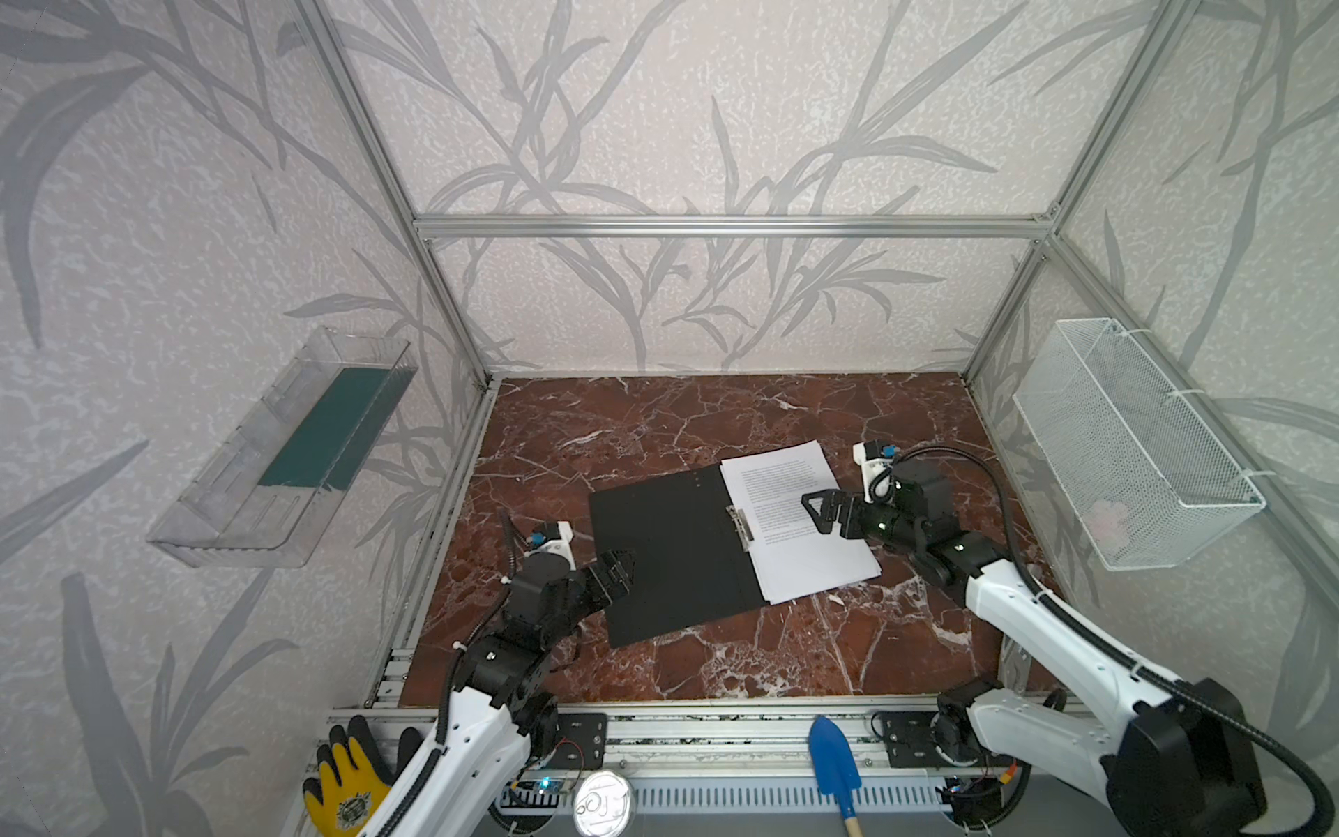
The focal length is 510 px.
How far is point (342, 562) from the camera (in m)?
0.809
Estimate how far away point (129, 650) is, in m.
0.515
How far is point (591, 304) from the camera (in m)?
1.128
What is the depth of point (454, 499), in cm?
105.0
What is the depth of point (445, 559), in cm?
94.1
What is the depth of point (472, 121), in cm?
83.7
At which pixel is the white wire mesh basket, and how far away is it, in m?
(1160, 502), 0.620 m
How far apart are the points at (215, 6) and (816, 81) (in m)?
0.776
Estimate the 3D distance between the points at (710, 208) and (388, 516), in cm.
81.3
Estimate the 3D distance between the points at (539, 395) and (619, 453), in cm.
26.4
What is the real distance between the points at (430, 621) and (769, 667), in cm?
57.4
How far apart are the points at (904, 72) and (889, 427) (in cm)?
66.8
